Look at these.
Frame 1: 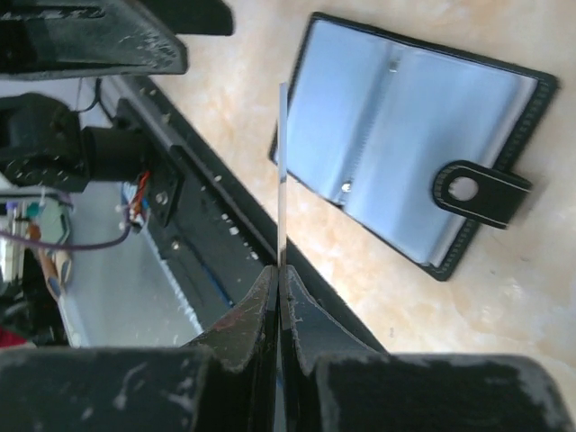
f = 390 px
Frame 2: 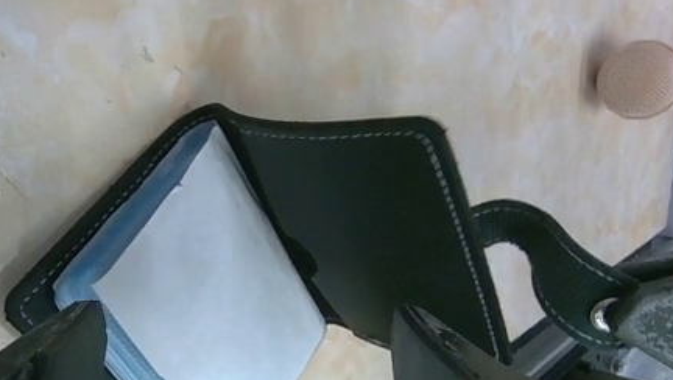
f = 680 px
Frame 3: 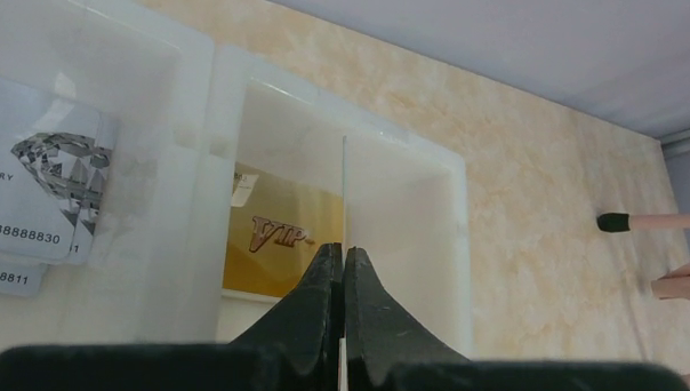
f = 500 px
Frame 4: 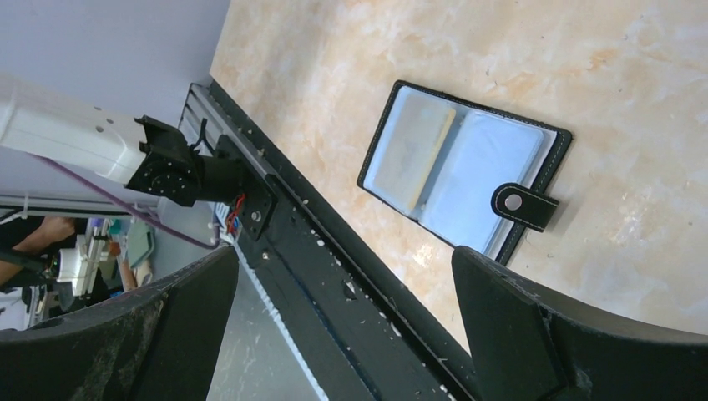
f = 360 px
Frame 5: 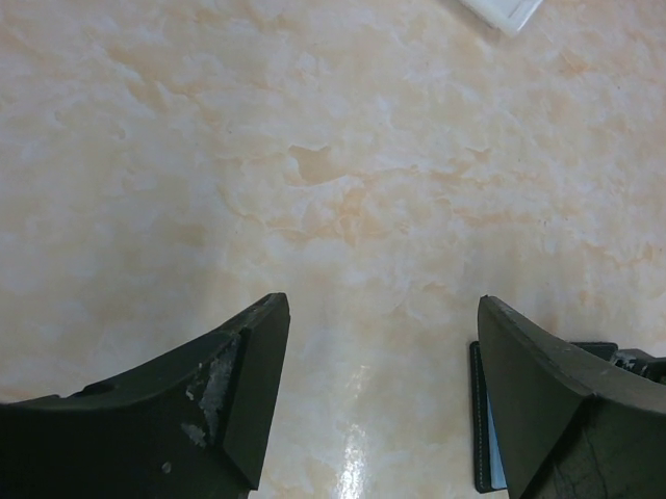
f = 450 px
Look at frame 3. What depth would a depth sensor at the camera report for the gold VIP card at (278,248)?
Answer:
214 mm
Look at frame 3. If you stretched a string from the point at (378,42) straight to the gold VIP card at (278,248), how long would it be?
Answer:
177 mm
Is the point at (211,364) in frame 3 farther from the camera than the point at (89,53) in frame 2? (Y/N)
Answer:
N
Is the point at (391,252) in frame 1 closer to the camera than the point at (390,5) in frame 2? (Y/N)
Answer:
Y
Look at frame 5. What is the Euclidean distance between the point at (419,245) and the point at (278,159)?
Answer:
119 mm
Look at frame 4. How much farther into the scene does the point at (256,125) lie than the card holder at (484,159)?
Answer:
272 mm
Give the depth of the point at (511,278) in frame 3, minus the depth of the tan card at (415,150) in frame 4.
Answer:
68 mm
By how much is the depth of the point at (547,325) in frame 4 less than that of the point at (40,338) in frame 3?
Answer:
89 mm
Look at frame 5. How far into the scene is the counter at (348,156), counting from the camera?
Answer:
329 mm
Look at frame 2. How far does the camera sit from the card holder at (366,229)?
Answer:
192 mm
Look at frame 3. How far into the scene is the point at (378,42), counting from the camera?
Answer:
329 mm
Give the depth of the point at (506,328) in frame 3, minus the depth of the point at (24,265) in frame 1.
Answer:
-948 mm
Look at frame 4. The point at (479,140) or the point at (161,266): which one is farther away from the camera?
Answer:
the point at (161,266)
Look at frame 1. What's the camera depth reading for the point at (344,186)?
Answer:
237 mm
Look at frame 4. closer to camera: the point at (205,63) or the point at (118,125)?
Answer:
the point at (118,125)
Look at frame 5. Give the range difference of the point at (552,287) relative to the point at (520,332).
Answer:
265 mm
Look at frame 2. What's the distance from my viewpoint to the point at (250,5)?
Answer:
215 mm
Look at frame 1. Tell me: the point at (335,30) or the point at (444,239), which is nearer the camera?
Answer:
the point at (444,239)
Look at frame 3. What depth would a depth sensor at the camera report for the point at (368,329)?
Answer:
84 mm
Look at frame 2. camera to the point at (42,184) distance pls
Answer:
164 mm
